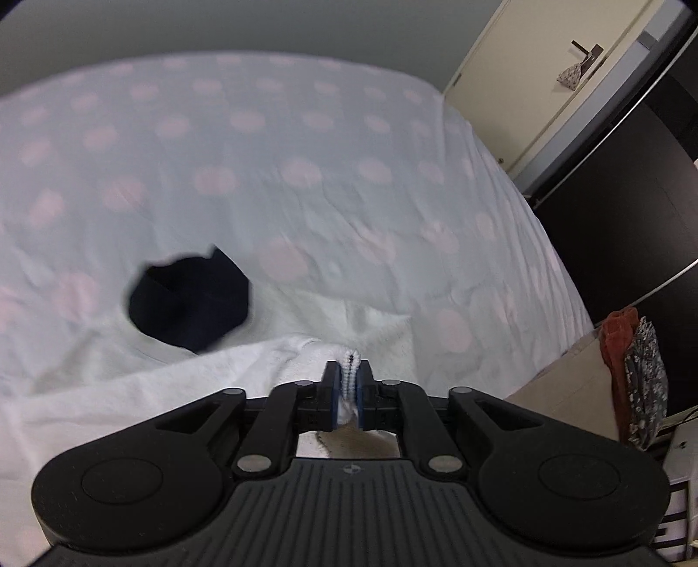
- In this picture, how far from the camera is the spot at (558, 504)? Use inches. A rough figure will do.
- about 2 in
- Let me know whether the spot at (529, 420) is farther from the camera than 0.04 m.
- yes
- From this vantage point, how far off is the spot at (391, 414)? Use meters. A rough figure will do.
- about 0.10 m
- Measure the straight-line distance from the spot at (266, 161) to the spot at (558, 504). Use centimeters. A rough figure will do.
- about 52 cm
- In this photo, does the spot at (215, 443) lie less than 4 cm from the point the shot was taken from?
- no
